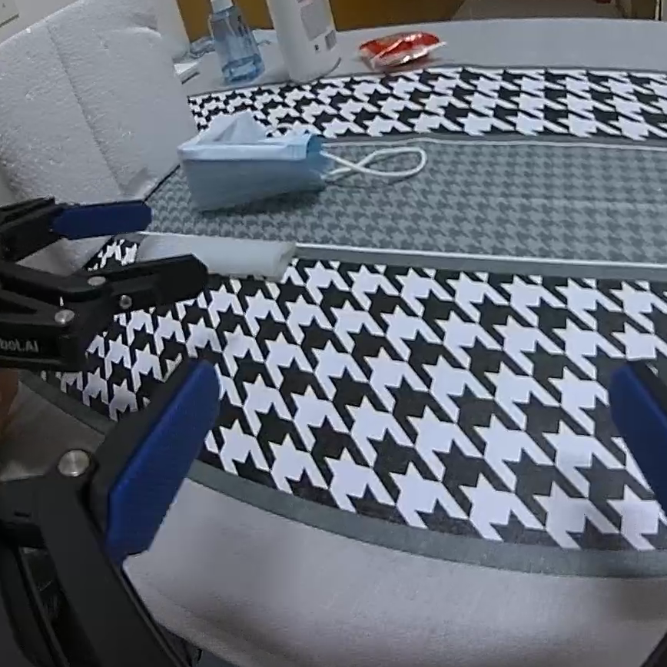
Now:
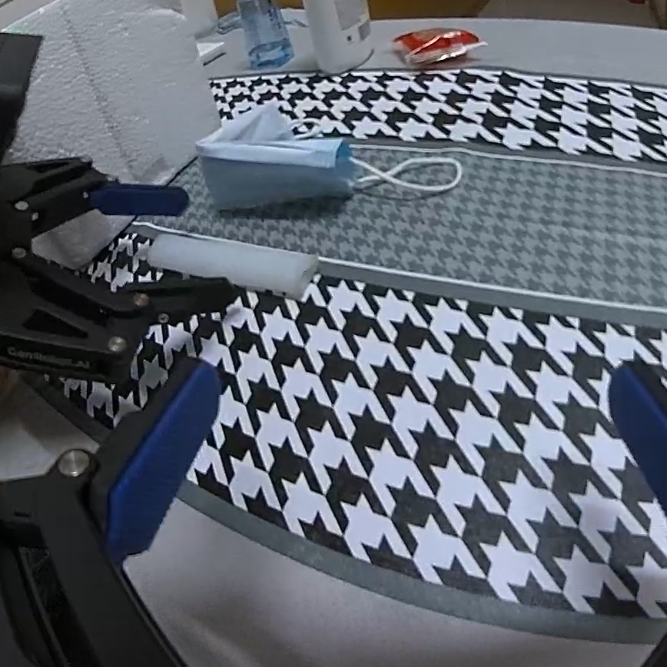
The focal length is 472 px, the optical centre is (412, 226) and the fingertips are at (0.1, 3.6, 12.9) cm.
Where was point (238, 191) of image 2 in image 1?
[219, 191]
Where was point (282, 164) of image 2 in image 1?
[257, 159]
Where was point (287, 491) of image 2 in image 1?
[274, 452]
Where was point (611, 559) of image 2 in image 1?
[591, 494]
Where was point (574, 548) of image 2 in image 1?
[553, 485]
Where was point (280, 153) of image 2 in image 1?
[255, 150]
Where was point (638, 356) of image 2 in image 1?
[601, 307]
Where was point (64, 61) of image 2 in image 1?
[55, 80]
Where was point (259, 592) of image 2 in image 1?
[252, 550]
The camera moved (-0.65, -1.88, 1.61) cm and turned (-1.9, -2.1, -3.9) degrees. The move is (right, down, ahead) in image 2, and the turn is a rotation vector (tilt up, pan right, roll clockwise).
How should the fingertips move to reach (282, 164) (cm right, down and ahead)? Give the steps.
In image 1: (257, 159)
Lens distortion: small
Corrected for the turn = (257, 159) rotated by (1.9, 2.1, 3.9) degrees = (281, 134)
Shift in y = 134 − 164 = -30 px
Pixels from centre = 134 − 226 = -92 px
Depth = (focal length × move down − pixels from centre × move ahead) ÷ shift = (472 × (-1.88) − (-92) × 1.61) ÷ (-30) = (-887.36 − (-148.12)) ÷ (-30) = -739.24 ÷ (-30) = 24.6 cm
Right of the camera ≈ -7.0 cm
Down from the camera ≈ -3.4 cm
From the fingertips = (right, down, depth) − fingertips = (-7.0, -3.4, 24.6) − (0.1, 3.6, 12.9) = (-7.1, -7.0, 11.7) cm
Between the fingers? no
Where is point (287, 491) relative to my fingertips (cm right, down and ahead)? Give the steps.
In image 1: (274, 452)
Lens distortion: too large to triangulate
Depth by eye ≈ 14.6 cm
Right of the camera ≈ -4.5 cm
Down from the camera ≈ 9.5 cm
From the fingertips = (right, down, depth) − fingertips = (-4.5, 9.5, 14.6) − (0.1, 3.6, 12.9) = (-4.6, 5.9, 1.7) cm
Between the fingers? no
